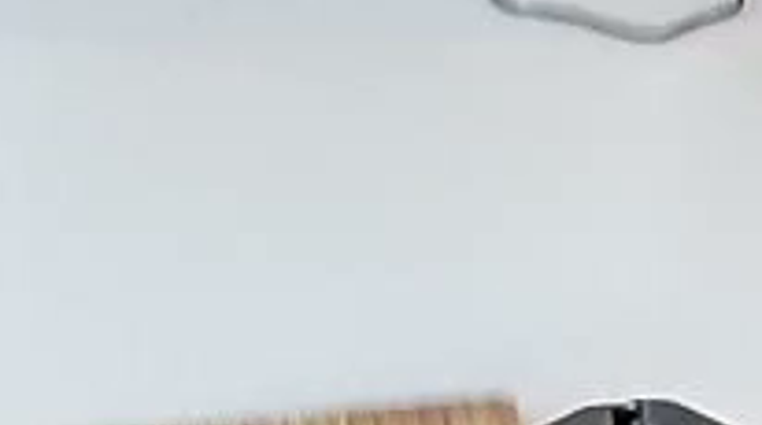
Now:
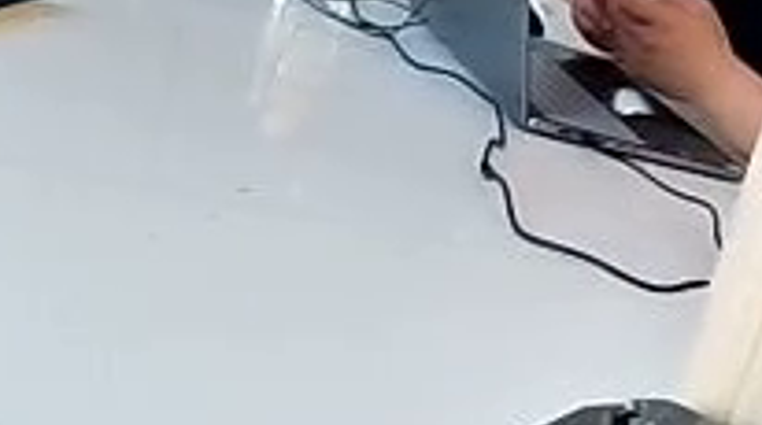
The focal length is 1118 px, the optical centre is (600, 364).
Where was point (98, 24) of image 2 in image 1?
out of view
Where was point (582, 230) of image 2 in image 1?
out of view
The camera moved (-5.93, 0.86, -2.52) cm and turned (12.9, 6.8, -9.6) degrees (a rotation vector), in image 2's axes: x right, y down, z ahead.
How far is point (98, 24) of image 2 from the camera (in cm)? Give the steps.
Match in image 1: out of view, so can't triangulate
Depth by eye ~ 73.6 cm
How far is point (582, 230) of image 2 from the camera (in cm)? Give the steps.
Match in image 1: out of view, so can't triangulate
Depth by eye ~ 73.3 cm
